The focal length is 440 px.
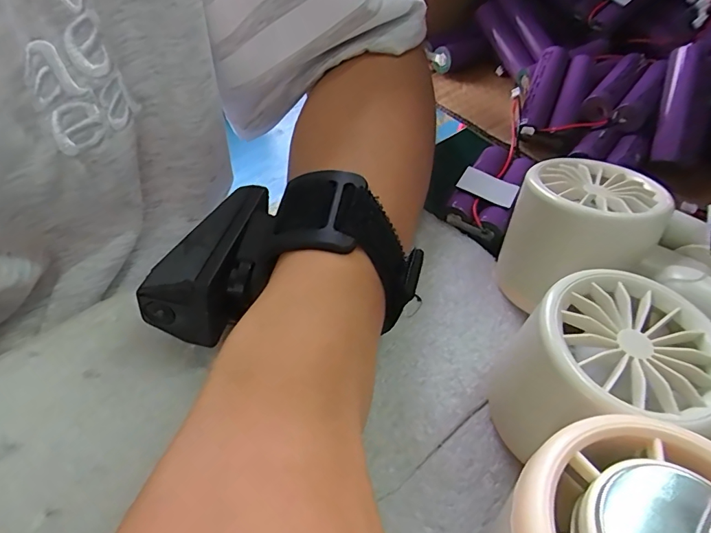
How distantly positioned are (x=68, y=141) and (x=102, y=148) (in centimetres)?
1.3

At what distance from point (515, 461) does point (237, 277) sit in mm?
118

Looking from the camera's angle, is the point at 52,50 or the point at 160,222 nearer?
the point at 52,50

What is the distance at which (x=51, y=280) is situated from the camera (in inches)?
8.20

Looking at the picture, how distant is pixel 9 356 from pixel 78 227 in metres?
0.060

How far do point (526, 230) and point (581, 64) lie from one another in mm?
166

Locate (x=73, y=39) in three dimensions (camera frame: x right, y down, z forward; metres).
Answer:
(-0.097, -0.078, 0.152)

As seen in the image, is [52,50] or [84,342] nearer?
[52,50]

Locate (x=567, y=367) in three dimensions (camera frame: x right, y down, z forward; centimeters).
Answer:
(5.8, 2.7, 12.1)

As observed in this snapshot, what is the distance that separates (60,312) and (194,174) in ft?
0.294

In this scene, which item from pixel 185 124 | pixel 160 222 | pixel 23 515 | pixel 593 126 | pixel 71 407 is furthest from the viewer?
pixel 593 126

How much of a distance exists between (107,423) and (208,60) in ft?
0.476

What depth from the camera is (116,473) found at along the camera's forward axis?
0.147 m

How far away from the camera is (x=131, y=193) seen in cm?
19.8

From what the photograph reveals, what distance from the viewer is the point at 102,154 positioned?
180 mm

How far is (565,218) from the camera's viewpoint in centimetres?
16.7

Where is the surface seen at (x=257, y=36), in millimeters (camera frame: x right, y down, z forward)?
(-43, -101, 196)

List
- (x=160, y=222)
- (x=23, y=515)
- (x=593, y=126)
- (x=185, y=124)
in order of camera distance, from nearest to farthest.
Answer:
(x=23, y=515) < (x=185, y=124) < (x=160, y=222) < (x=593, y=126)

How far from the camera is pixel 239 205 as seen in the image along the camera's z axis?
189 mm

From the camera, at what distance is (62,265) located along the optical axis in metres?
0.209

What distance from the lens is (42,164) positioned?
164 mm

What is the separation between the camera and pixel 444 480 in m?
0.152

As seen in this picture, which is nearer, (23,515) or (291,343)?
(291,343)
